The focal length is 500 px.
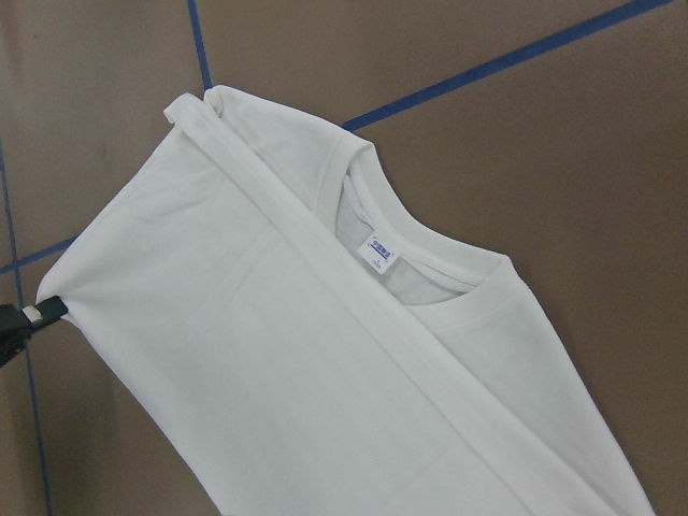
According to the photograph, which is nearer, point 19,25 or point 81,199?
point 81,199

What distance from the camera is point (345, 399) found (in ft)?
1.352

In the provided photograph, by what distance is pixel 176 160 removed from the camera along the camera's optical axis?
483 millimetres

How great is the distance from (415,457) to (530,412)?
9.5 centimetres

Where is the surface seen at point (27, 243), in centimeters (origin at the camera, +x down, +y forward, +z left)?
(-1.7, 66.1, 42.4)

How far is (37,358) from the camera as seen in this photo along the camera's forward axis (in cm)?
65.2

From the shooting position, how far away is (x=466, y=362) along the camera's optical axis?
37.4 cm

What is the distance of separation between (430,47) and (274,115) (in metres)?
0.148

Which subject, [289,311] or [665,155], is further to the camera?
[289,311]

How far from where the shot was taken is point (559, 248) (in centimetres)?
34.3

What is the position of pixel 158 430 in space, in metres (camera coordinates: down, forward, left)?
(0.188, 0.537, 0.202)

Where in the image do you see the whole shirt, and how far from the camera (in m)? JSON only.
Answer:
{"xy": [345, 356], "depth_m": 0.412}

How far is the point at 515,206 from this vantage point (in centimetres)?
35.8

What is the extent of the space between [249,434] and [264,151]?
0.260m

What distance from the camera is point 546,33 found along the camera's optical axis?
34.7cm

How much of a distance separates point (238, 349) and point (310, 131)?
20.7 cm

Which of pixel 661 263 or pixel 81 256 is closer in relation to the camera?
pixel 661 263

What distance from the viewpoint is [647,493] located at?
31.7cm
